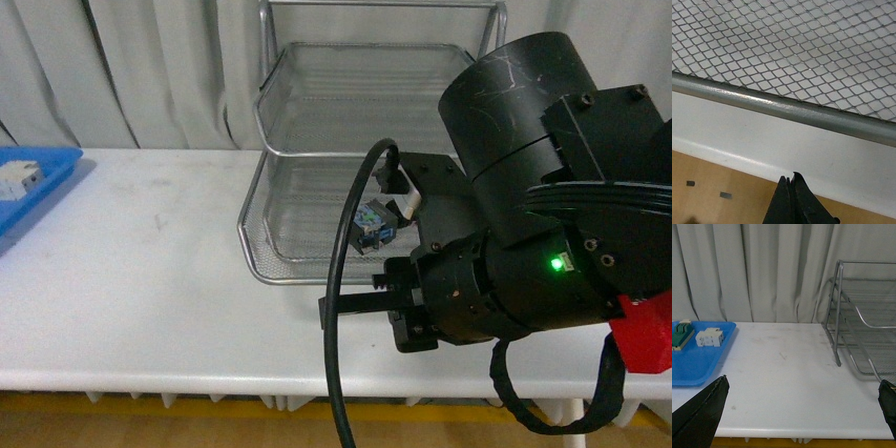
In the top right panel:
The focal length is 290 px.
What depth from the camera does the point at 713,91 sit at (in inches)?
4.65

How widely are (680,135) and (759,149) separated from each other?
0.06 m

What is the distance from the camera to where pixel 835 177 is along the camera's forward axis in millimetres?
178

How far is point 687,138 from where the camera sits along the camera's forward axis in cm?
19.5

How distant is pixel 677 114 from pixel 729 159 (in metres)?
0.05

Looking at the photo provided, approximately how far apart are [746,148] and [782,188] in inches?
3.90

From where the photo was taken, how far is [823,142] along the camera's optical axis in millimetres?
181

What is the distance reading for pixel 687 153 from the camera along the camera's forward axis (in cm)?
19.6

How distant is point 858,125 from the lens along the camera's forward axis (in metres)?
0.10

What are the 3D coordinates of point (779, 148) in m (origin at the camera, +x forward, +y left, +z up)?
(0.185, 0.003, -0.023)

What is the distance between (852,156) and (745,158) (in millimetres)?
66

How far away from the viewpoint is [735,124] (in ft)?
0.63

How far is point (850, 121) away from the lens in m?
0.11

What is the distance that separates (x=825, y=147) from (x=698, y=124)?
0.09 meters

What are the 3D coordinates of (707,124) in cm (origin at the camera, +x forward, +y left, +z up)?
(19.4, 5.1, -0.8)

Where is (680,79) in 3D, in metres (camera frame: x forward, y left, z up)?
(0.121, 0.044, 0.014)

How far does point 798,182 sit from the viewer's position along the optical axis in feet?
0.31

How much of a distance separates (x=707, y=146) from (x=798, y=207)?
0.400 ft
